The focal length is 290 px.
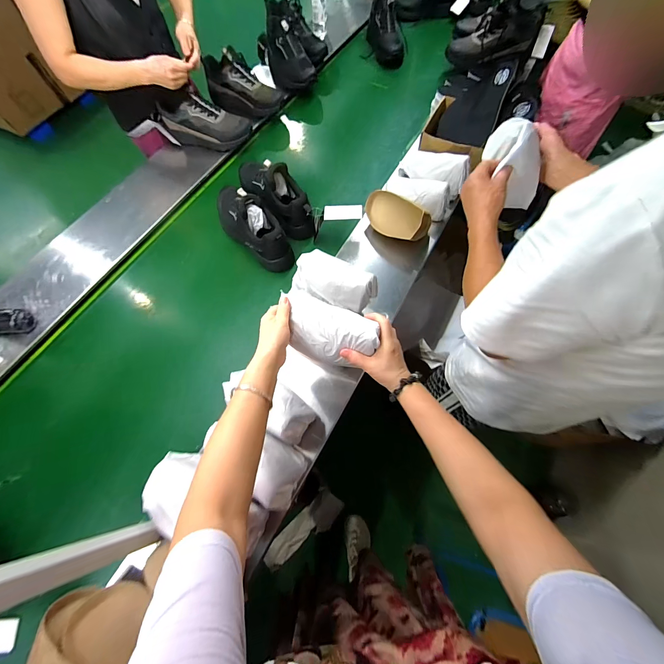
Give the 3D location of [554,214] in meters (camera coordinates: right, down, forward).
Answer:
(0.201, -0.106, 0.267)

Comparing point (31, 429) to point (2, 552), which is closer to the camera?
point (2, 552)

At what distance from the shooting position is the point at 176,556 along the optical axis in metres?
0.278

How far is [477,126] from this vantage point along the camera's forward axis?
0.925 metres

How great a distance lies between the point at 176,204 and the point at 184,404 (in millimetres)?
651

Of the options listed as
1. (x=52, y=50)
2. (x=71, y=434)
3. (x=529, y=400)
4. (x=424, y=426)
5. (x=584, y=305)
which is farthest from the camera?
(x=52, y=50)

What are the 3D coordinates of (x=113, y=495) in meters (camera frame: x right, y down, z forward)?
(-0.469, 0.349, 0.628)

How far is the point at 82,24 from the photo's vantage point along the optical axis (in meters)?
0.781

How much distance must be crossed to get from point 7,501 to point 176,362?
442 millimetres

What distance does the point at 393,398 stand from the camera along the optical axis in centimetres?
49.2

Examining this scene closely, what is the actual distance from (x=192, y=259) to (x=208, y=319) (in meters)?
0.204

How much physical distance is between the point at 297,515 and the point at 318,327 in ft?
3.305

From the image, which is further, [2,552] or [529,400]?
[2,552]

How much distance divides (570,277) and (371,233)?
2.232ft

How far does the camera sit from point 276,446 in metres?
0.572

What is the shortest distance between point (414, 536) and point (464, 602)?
23.7cm

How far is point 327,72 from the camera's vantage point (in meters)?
1.309

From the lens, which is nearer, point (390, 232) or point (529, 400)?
point (529, 400)

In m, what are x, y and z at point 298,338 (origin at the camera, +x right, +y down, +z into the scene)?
(-0.058, 0.011, 0.509)

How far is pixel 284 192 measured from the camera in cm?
88.8

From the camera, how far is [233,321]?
87.0 cm

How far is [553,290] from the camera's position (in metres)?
0.264

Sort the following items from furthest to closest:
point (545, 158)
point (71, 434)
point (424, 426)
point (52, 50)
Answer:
point (52, 50) > point (71, 434) > point (545, 158) > point (424, 426)
